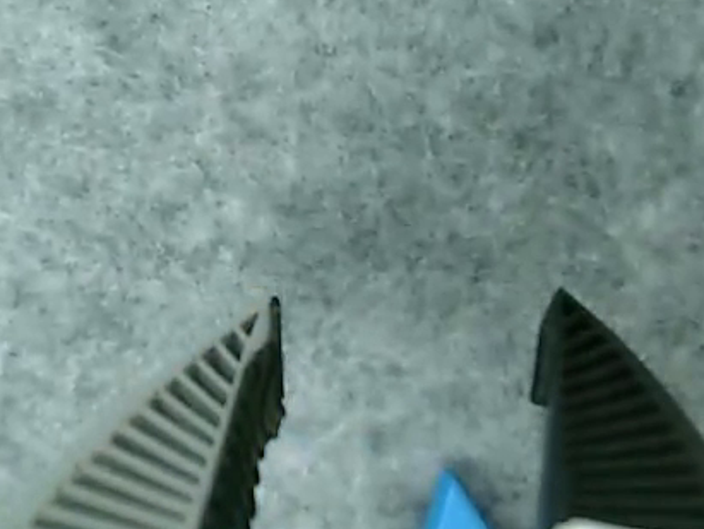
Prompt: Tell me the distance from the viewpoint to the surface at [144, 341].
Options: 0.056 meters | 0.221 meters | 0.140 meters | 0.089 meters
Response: 0.140 meters

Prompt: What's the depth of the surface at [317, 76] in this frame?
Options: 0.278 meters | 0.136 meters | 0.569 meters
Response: 0.136 meters

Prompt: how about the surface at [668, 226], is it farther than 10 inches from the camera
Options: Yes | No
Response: No

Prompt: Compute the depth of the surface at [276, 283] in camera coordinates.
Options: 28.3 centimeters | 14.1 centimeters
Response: 14.1 centimeters

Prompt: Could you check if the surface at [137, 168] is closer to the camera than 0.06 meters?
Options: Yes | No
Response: No

